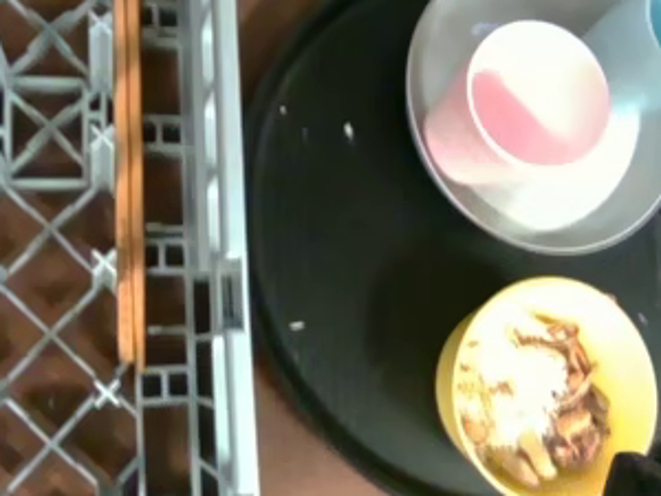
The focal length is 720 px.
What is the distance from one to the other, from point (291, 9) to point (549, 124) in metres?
0.167

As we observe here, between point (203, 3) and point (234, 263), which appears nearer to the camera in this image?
point (234, 263)

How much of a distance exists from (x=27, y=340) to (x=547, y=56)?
0.302 metres

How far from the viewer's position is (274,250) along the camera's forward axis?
40.4 centimetres

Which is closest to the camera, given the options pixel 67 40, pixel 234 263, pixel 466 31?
pixel 234 263

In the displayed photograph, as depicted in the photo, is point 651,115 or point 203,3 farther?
point 651,115

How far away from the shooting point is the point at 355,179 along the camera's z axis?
425 mm

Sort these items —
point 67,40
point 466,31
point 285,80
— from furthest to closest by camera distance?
1. point 466,31
2. point 285,80
3. point 67,40

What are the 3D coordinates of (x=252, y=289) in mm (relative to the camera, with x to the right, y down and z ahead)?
(-44, 23, 391)

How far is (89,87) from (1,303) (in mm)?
123

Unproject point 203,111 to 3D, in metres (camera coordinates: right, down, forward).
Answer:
(-0.062, -0.066, 0.339)

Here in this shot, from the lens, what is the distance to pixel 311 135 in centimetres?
42.1

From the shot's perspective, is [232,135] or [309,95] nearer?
[232,135]

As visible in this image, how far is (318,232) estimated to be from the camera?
1.356ft

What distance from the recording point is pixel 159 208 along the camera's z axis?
0.380 metres

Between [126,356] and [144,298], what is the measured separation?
0.098 ft

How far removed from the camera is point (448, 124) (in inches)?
15.32

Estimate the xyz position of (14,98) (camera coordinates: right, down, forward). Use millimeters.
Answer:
(-166, -79, 358)

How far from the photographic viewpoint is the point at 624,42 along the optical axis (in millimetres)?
413

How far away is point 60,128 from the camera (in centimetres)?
36.5

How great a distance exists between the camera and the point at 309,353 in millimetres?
401

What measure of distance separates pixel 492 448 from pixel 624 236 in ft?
0.523

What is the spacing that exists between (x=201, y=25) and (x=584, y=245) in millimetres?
262
